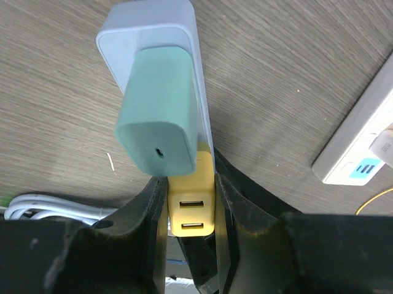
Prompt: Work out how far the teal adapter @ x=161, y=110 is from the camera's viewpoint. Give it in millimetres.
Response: 83 millimetres

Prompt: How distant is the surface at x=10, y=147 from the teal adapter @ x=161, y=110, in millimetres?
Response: 202 millimetres

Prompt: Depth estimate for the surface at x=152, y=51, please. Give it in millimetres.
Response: 102 millimetres

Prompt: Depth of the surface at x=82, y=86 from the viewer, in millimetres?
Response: 194 millimetres

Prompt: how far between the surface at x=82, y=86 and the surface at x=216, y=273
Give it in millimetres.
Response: 176 millimetres

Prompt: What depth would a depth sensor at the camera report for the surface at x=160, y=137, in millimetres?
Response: 86 millimetres

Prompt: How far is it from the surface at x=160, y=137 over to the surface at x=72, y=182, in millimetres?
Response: 207 millimetres

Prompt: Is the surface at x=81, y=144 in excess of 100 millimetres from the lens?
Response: yep

